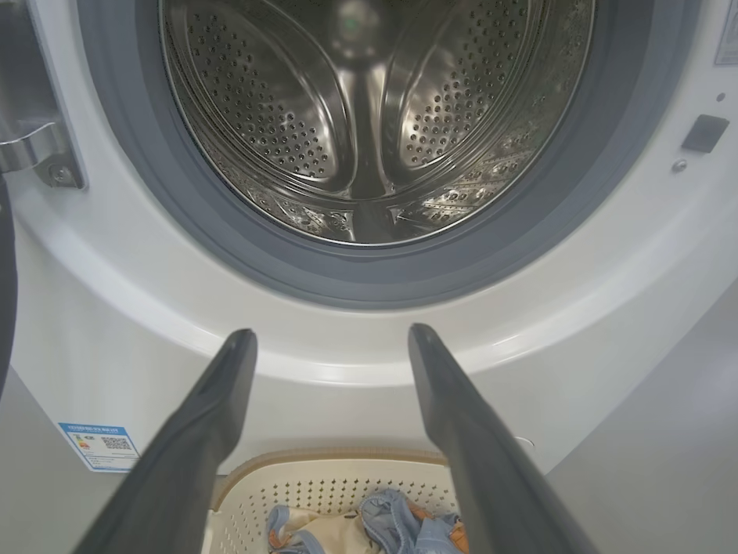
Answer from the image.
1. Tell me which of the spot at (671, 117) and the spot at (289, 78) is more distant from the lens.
The spot at (289, 78).
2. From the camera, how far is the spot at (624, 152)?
Approximately 24.0 cm.
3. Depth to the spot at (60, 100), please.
Approximately 18.2 cm.
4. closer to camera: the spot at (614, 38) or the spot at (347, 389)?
The spot at (614, 38).
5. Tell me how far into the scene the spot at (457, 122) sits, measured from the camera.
Approximately 52.4 cm.
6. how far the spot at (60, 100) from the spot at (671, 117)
Approximately 34.0 cm.
